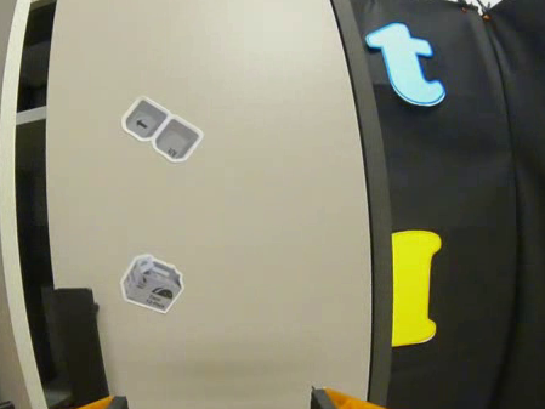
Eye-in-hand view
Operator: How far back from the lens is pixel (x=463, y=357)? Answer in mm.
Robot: Roughly 902 mm.
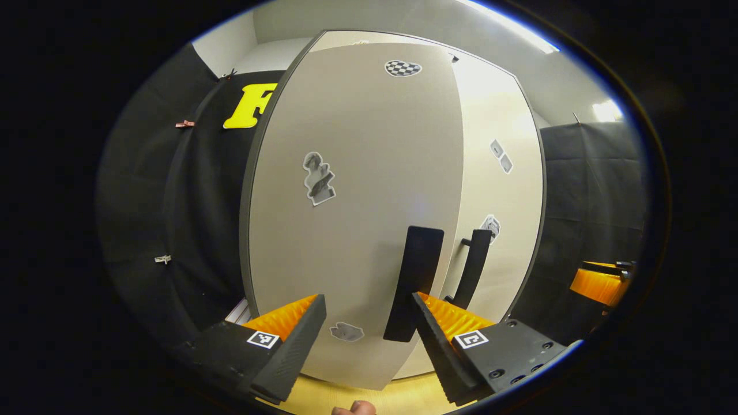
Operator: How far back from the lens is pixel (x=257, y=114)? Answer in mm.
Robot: Roughly 653 mm.
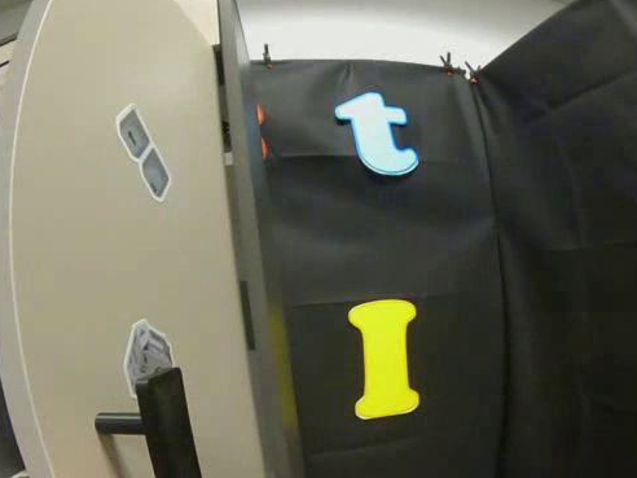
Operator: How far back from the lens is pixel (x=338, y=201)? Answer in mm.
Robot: Roughly 1033 mm.
